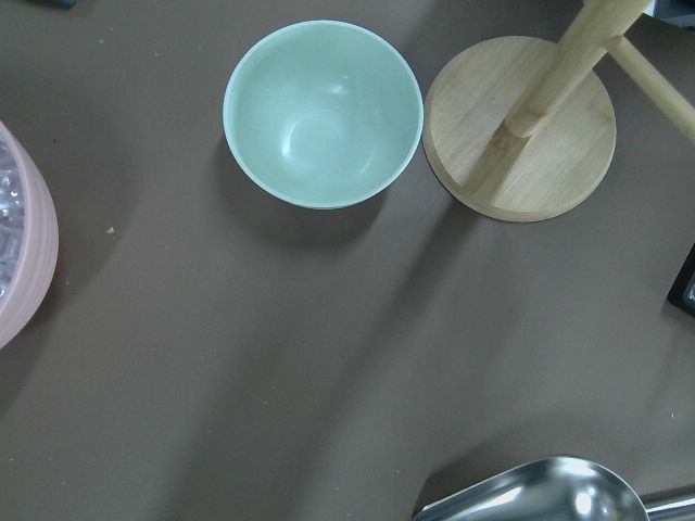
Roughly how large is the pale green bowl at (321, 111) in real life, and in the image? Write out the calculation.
Physical span ≈ 13.3 cm
Edges: (254, 45), (390, 181)
Apparent span = √((390 - 254)² + (181 - 45)²) = 192 px
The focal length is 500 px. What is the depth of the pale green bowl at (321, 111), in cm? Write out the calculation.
Depth = focal length × physical span / apparent span = 500 × 13.3 / 192 = 34.6 cm
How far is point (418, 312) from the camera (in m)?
0.37
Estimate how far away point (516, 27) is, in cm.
41.2
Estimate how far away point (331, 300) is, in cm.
37.3
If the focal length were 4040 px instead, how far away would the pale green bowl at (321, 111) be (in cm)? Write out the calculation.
Depth = focal length × physical span / apparent span = 4040 × 13.3 / 192 = 279.9 cm
